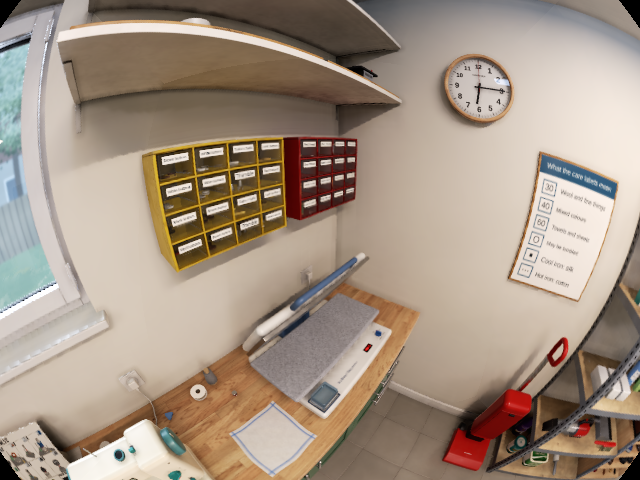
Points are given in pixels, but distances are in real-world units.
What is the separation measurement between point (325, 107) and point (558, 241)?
124.2cm

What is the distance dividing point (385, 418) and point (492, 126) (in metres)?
1.867

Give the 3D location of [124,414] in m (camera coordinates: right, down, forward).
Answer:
(-0.775, 0.692, 0.486)

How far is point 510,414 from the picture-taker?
2.185 feet

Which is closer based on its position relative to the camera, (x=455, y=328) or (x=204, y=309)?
(x=204, y=309)

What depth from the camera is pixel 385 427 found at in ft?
3.966

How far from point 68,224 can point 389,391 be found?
6.787ft

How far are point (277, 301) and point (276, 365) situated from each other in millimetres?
378

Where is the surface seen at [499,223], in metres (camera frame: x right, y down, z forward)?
(0.773, -0.071, 0.785)

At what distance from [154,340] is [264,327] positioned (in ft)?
1.430

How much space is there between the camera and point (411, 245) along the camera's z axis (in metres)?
1.099

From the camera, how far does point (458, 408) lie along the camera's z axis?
1.161 m

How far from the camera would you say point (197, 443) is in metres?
0.495

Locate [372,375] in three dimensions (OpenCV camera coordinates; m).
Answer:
(0.215, 0.555, 0.819)

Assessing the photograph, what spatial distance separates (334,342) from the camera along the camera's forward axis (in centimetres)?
87.9

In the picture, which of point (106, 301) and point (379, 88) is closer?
point (106, 301)

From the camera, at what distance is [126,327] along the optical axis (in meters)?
0.518

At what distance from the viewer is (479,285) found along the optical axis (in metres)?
0.919

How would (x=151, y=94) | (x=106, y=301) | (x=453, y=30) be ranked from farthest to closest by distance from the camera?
(x=453, y=30) > (x=106, y=301) > (x=151, y=94)

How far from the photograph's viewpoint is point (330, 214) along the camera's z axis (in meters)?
1.277

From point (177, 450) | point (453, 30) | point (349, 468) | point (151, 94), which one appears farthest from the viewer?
point (349, 468)

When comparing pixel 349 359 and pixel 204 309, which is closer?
pixel 204 309

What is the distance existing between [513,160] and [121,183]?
1.340 metres
